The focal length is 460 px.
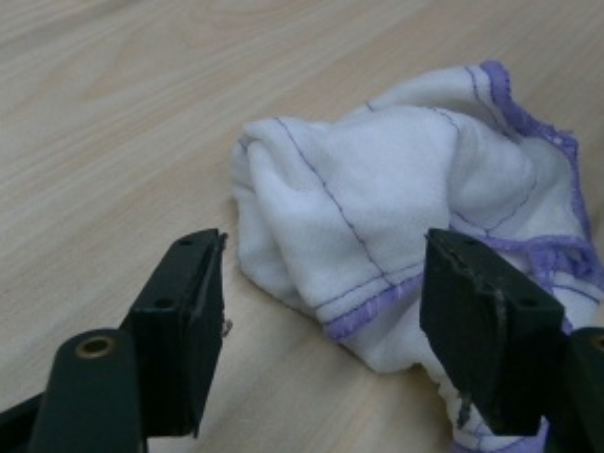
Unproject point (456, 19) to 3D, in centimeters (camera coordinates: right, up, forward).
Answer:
(9.0, 12.1, 26.9)

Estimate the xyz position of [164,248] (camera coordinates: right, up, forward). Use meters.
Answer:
(-0.047, -0.008, 0.155)

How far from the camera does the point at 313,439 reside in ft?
0.423

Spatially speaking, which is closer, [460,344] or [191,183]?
[460,344]

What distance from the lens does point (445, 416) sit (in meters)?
0.139

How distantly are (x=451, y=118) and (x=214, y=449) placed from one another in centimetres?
11.8

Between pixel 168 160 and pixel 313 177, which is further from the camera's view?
pixel 168 160

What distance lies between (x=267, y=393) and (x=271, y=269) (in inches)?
1.49

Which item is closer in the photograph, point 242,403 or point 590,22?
point 242,403

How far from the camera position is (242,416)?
12.9 cm

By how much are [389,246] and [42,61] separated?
0.172 m

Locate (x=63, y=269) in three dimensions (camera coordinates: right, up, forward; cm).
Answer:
(-7.7, -1.4, 14.4)

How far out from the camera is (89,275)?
0.145 meters

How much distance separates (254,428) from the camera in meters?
0.128

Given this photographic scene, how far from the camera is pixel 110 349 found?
0.063m

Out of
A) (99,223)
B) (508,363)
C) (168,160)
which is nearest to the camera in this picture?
(508,363)

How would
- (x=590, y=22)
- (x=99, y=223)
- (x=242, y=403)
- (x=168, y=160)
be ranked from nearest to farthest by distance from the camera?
1. (x=242, y=403)
2. (x=99, y=223)
3. (x=168, y=160)
4. (x=590, y=22)

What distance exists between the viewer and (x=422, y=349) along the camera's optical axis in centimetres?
11.3

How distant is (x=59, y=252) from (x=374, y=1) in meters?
0.220

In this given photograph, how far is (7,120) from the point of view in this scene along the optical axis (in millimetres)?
175

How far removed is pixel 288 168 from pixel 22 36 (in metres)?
0.155

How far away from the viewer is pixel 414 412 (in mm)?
139

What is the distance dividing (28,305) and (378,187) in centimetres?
11.1
